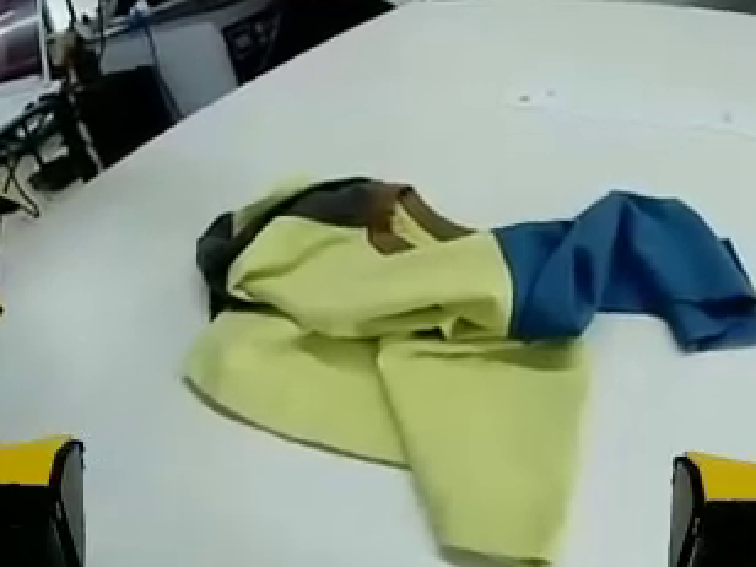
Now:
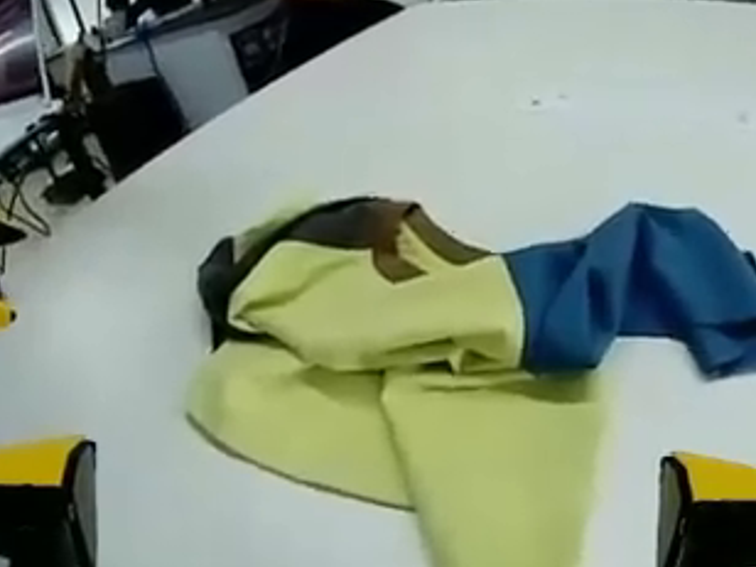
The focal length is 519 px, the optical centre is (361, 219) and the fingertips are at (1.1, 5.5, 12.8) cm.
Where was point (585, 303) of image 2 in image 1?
[570, 276]
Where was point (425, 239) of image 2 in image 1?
[418, 219]
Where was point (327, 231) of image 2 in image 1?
[324, 209]
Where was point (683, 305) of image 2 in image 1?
[663, 283]
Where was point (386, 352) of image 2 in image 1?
[381, 319]
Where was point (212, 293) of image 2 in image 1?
[211, 264]
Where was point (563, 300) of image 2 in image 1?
[550, 273]
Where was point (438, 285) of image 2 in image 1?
[429, 258]
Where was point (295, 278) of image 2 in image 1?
[292, 251]
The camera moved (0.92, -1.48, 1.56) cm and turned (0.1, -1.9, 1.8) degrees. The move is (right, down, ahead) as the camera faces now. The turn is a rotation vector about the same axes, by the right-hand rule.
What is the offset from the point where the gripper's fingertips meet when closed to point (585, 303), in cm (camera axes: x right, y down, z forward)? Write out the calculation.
Match in image 1: (570, 276)
Lens distortion: too large to triangulate
Depth ≈ 24.2 cm
Right of the camera ≈ 11.2 cm
Down from the camera ≈ 4.2 cm
From the fingertips = (right, down, depth) − fingertips = (11.2, 4.2, 24.2) − (1.1, 5.5, 12.8) = (10.1, -1.3, 11.4) cm
Between the fingers? no
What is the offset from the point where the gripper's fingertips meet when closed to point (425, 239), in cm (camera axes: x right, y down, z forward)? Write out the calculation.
Match in image 1: (418, 219)
Lens distortion: small
With the camera's turn undone = (418, 219) rotated by (-0.1, 1.9, -1.8) degrees = (435, 218)
Shift in y = 218 − 239 = -21 px
Pixels from centre = 218 − 219 = -1 px
Depth = (focal length × move down − pixels from centre × move ahead) ÷ shift = (519 × (-1.48) − (-1) × 1.56) ÷ (-21) = (-768.12 − (-1.56)) ÷ (-21) = -766.56 ÷ (-21) = 36.5 cm
Right of the camera = (x − centre x) × depth ÷ focal length = (425 − 361) × 36.5 ÷ 519 = 4.5 cm
Down from the camera = (y − centre y) × depth ÷ focal length = (239 − 219) × 36.5 ÷ 519 = 1.4 cm
From the fingertips = (right, down, depth) − fingertips = (4.5, 1.4, 36.5) − (1.1, 5.5, 12.8) = (3.4, -4.1, 23.7) cm
Between the fingers? no
